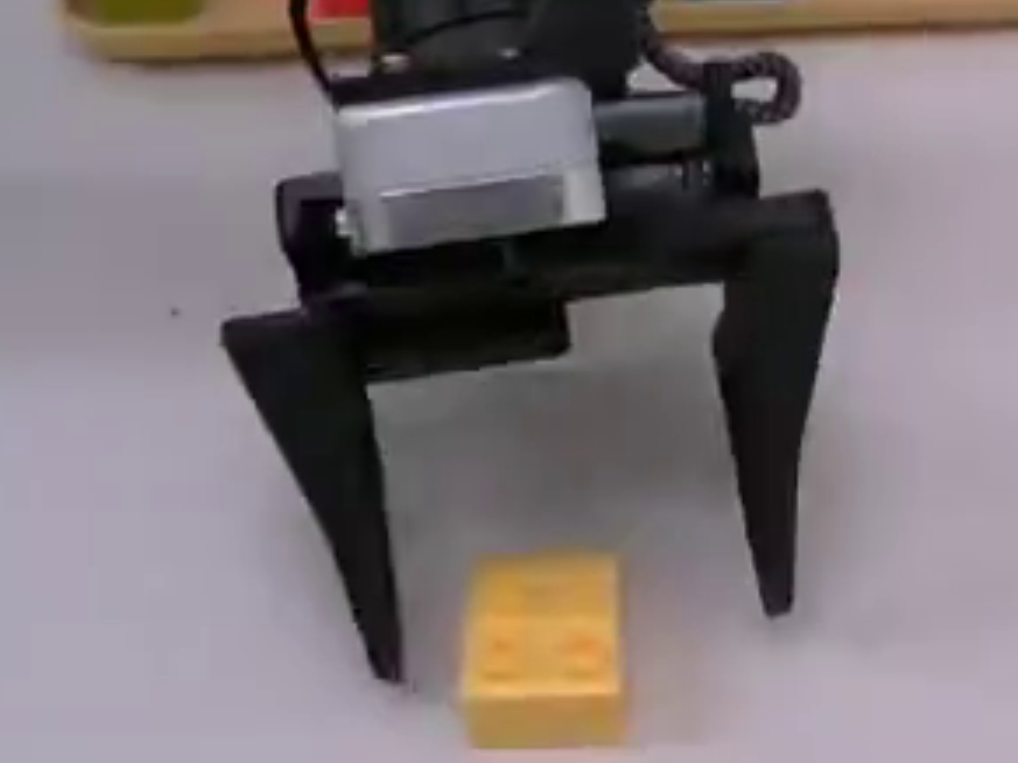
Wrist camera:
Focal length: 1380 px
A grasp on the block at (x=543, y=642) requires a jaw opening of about 0.031 m.
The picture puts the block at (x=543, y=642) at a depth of 0.281 m.
